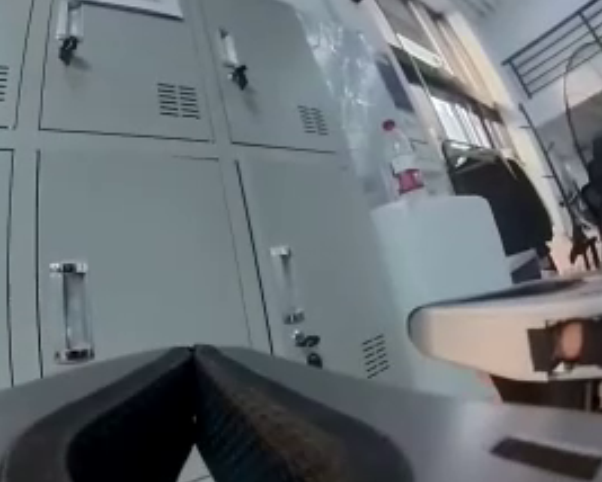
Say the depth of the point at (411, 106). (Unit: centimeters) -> 206.3 cm
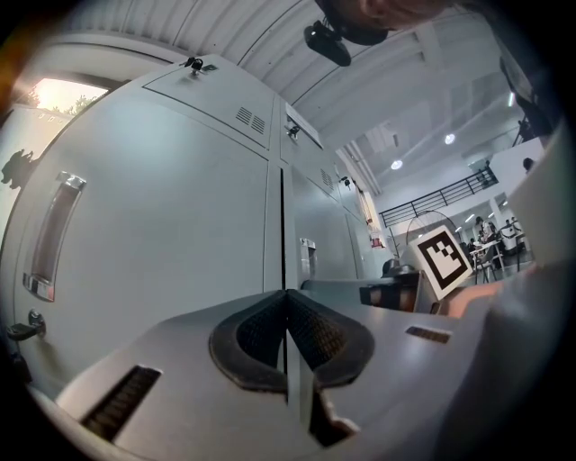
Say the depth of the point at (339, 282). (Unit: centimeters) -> 12.4 cm
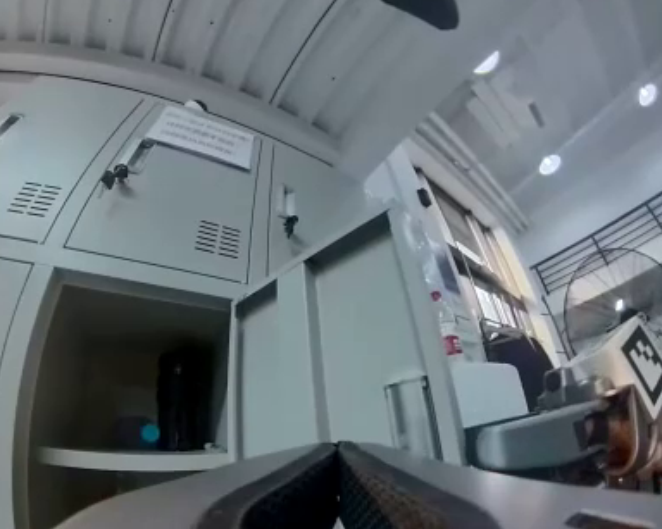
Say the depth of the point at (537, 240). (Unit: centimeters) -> 485.3 cm
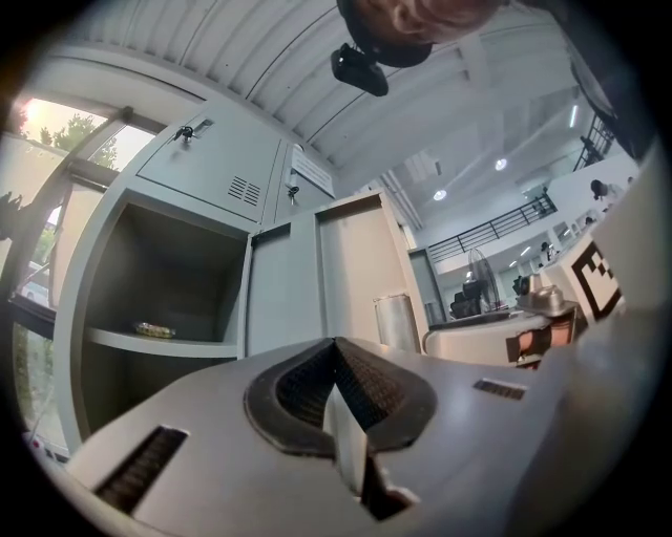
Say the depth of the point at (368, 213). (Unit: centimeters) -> 22.2 cm
